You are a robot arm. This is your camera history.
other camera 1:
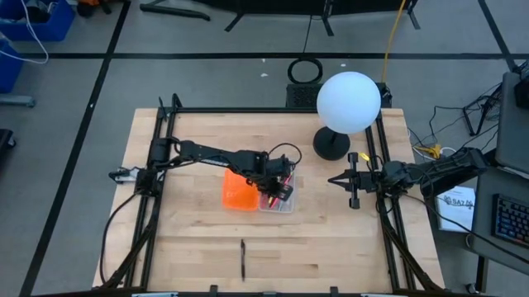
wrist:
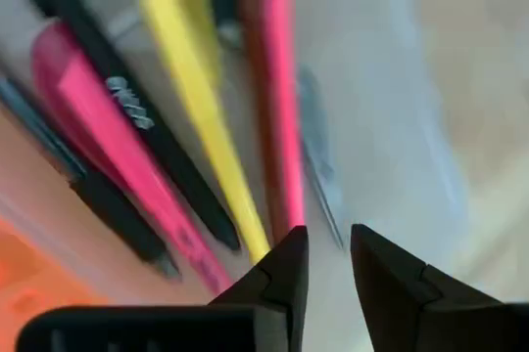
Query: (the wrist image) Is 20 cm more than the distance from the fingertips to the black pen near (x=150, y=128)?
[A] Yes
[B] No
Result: A
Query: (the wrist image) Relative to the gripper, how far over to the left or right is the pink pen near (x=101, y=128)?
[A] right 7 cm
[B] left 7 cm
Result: B
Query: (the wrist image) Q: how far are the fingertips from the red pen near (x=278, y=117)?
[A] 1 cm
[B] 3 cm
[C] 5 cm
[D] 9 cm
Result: C
